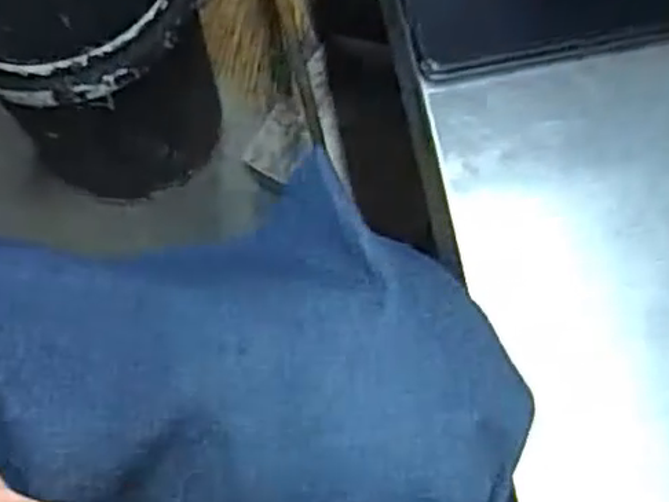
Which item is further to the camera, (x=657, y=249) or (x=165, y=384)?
(x=657, y=249)

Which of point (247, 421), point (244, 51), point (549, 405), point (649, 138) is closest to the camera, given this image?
point (247, 421)

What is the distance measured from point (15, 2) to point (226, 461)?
0.962 meters

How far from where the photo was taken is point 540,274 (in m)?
0.415

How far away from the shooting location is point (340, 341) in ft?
1.065

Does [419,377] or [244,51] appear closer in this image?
[419,377]

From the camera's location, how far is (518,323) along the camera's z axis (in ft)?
1.336

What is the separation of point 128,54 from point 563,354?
692 millimetres

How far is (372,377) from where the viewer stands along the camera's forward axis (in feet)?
1.052

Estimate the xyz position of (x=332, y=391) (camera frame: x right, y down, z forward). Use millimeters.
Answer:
(-1, 54, 317)

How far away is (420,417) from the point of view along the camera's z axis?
1.052ft

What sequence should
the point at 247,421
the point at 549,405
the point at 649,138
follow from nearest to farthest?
the point at 247,421 < the point at 549,405 < the point at 649,138

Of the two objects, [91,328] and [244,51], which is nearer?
[91,328]

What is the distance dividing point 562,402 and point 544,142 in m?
0.139

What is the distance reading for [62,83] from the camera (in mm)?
914

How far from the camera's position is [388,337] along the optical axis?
32.9cm

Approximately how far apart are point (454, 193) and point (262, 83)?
905mm

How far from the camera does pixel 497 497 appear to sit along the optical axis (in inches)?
14.69

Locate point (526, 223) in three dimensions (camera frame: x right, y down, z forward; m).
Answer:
(0.098, -0.014, 0.424)

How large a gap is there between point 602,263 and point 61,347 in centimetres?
26.1

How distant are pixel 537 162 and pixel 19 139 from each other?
1154 mm

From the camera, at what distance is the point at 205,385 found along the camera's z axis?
1.048 feet

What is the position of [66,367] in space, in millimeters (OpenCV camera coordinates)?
(-110, 48, 334)
